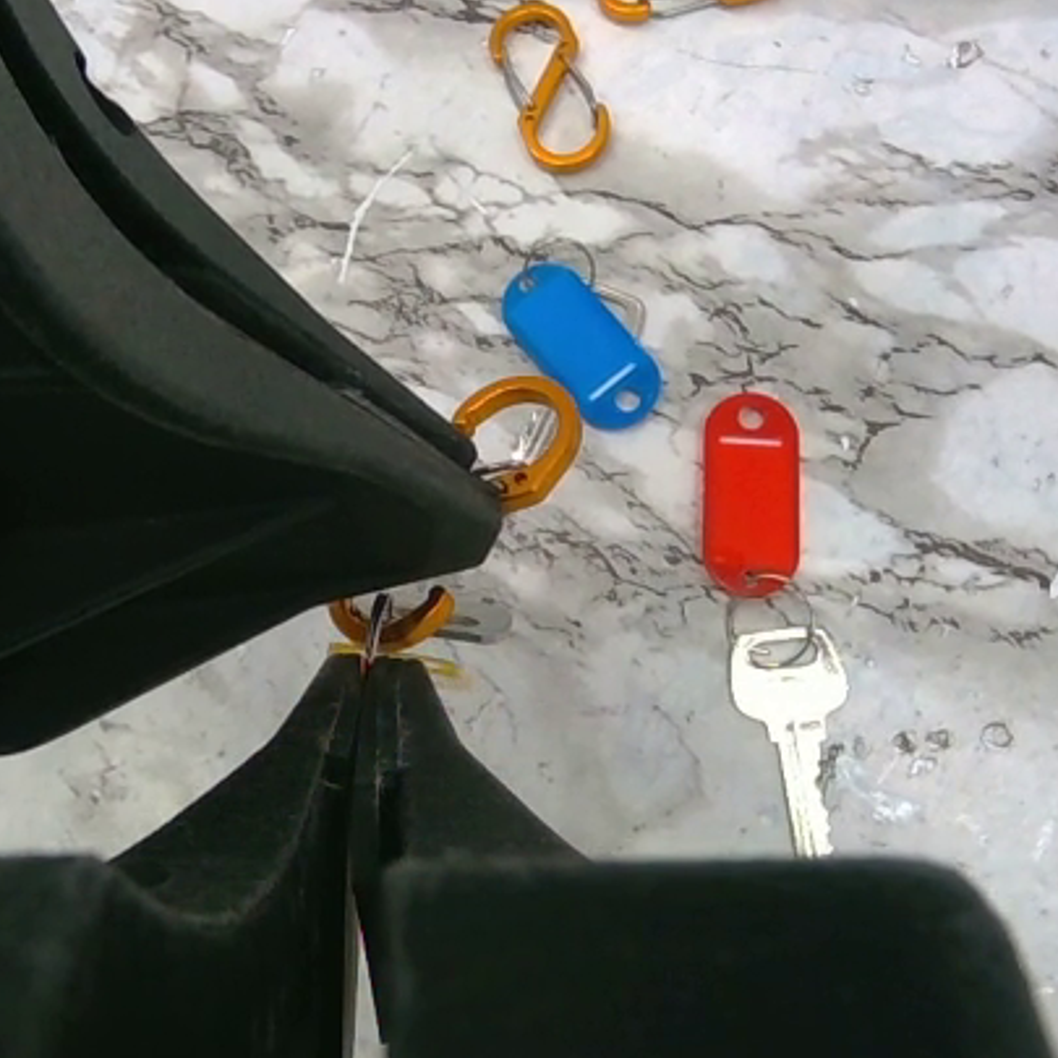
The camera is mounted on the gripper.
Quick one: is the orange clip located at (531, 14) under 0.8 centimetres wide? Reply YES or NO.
NO
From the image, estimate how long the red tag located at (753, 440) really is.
4.8 centimetres
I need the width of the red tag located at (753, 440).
2.1 centimetres
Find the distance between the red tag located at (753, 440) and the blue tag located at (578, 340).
4.8 centimetres
